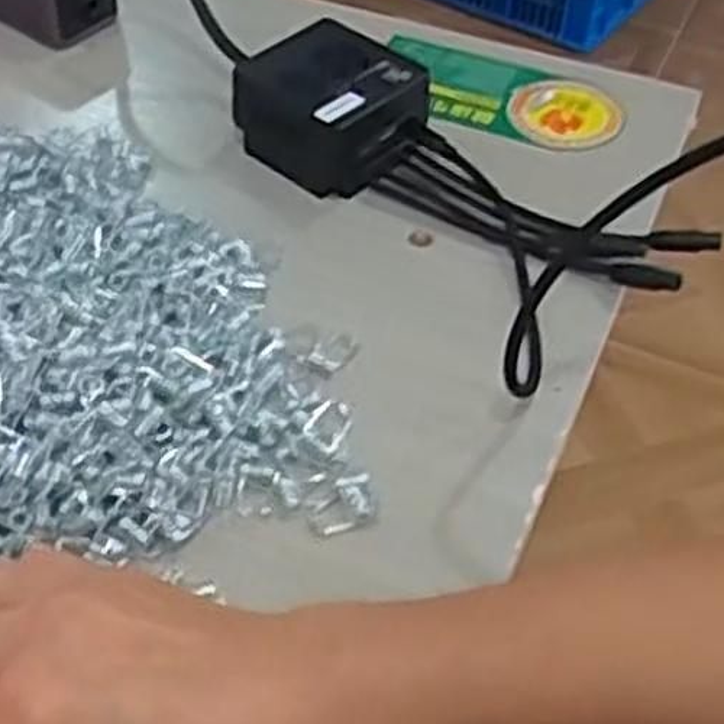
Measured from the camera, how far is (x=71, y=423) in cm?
43.5

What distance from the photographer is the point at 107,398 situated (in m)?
0.44

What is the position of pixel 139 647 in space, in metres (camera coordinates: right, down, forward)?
(-0.061, 0.078, 0.321)

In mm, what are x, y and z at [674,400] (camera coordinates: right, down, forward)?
(369, 43, 1408)

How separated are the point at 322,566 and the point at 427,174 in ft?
0.72

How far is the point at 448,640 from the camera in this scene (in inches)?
13.61

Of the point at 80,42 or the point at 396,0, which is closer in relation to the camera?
the point at 80,42

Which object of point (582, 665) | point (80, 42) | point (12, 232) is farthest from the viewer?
point (80, 42)

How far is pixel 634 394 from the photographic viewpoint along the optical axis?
1.39 meters

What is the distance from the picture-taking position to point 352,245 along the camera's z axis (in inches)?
21.73

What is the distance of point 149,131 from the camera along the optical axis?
604mm

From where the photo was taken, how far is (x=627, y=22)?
2057 millimetres

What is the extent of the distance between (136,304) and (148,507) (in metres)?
0.10

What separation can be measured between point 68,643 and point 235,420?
0.524 feet

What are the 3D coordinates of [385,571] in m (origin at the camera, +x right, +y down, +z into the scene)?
(0.008, 0.076, 0.435)

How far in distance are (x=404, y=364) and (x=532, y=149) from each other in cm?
16.4

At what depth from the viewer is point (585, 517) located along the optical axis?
1.33m

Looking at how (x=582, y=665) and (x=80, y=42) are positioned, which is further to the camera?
(x=80, y=42)

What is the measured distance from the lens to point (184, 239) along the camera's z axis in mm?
532

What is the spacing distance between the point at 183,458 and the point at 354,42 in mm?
245

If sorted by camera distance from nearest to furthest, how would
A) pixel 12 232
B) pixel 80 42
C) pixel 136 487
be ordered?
pixel 136 487 → pixel 12 232 → pixel 80 42

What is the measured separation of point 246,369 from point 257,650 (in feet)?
0.56

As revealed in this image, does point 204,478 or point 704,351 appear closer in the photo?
point 204,478
